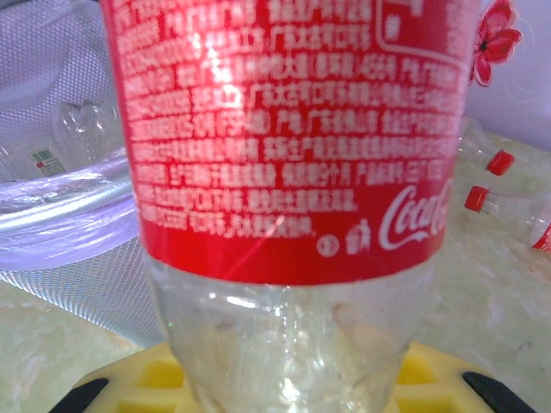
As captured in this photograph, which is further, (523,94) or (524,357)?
(523,94)

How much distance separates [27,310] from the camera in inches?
15.83

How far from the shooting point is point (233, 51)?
0.051m

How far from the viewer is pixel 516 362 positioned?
0.322m

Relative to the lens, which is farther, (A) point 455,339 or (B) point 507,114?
(B) point 507,114

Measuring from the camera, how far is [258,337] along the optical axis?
59mm

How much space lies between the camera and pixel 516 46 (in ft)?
1.451

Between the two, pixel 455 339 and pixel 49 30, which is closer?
pixel 49 30

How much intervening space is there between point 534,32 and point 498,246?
0.277 metres

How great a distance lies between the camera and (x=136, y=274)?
20.4 cm

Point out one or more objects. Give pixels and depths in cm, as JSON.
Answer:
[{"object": "bin", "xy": [60, 228], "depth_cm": 14.3}, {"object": "held bottle", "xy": [284, 172], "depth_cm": 5.6}]

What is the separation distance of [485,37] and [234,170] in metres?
0.546

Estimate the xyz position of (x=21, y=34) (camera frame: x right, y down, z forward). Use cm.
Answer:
(-19.8, -13.3, 25.6)

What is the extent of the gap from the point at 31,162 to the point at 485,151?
0.498m

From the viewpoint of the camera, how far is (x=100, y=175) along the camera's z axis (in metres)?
0.134

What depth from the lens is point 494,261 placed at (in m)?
0.386

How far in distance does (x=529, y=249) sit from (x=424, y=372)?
42.4 centimetres

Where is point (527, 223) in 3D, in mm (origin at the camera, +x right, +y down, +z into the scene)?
(276, 18, 367)
